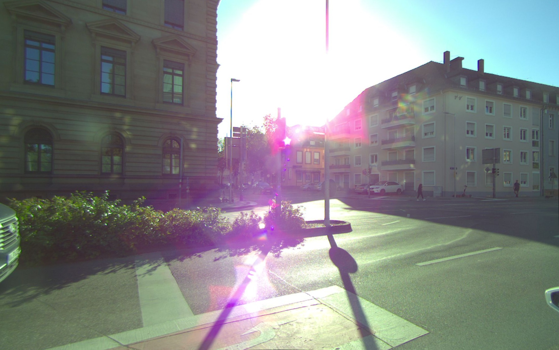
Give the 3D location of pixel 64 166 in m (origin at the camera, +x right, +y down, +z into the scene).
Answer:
(-12.05, -0.54, 15.90)

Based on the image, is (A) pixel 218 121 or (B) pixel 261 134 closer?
(A) pixel 218 121

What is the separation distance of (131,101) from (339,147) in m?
33.8

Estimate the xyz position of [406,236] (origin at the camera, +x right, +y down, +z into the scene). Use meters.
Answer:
(3.26, 1.50, 7.53)

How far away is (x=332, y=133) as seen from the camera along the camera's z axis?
4744 centimetres

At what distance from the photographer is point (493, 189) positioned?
33.8m

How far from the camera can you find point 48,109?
1558cm

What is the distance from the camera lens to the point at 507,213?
42.4 ft

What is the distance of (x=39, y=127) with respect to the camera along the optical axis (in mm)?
15835

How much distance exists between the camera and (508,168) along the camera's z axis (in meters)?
35.0

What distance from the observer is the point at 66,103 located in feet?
52.2

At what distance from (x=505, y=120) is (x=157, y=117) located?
3877 centimetres

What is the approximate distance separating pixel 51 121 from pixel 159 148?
5.64 m

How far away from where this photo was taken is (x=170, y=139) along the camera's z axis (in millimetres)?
19417

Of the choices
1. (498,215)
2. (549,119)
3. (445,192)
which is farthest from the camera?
(549,119)

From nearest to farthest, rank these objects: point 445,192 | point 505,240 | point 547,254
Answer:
1. point 547,254
2. point 505,240
3. point 445,192

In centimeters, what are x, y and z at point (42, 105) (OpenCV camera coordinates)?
(-1286, -370, 1543)

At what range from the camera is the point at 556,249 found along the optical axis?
6.28 metres

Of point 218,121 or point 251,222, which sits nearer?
point 251,222

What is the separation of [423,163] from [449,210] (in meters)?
21.0

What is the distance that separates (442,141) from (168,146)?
28061mm

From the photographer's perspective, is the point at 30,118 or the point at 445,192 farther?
the point at 445,192

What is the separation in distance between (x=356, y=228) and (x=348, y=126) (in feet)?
128
